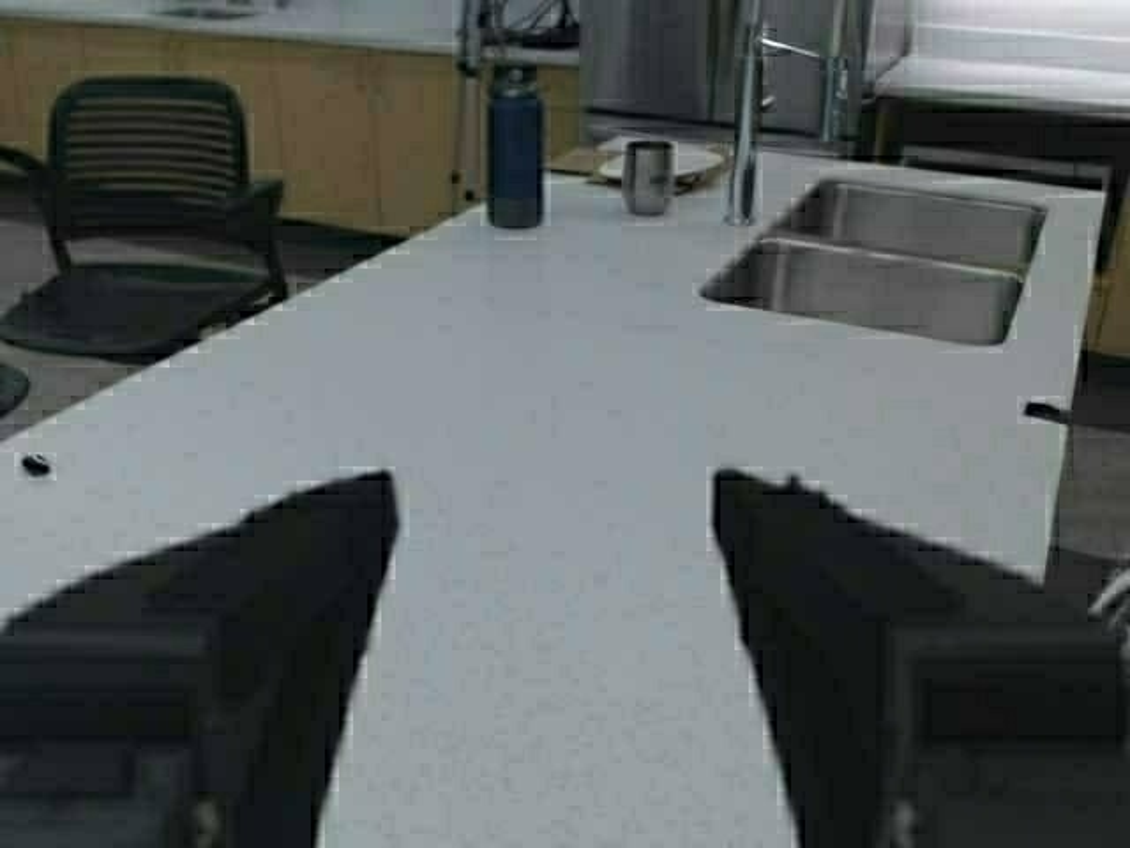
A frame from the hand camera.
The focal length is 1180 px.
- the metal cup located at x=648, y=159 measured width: 0.07 m.
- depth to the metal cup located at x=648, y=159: 1.73 m.
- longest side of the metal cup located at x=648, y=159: 0.11 m.
